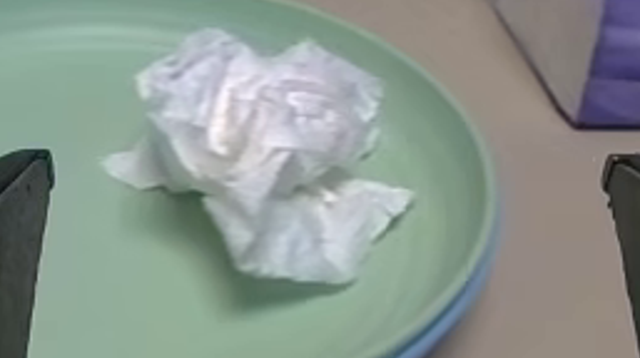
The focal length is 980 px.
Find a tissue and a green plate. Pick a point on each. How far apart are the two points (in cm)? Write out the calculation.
Tissue: pixel (262, 133), depth ≈ 21.9 cm
Green plate: pixel (155, 344), depth ≈ 20.9 cm
Gap in the image plane ≈ 5.0 cm
Depth gap = 21.9 - 20.9 = 1.0 cm
Total distance = √(gap in the image plane² + depth gap²) = √(5.0² + 1.0²) = 5.1 cm
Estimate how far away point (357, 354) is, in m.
0.182
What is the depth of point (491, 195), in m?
0.226
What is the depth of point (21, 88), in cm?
29.4
